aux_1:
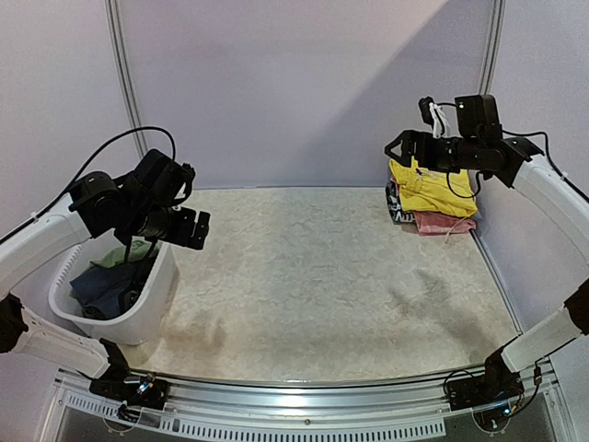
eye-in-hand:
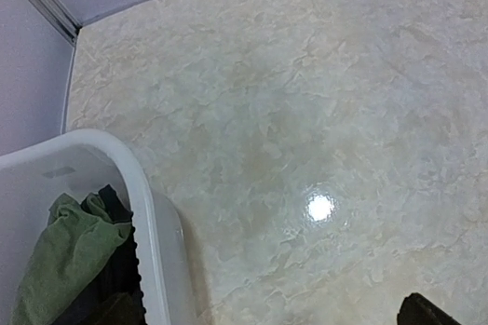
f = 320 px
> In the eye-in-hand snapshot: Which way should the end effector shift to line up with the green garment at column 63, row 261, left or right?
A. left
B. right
A
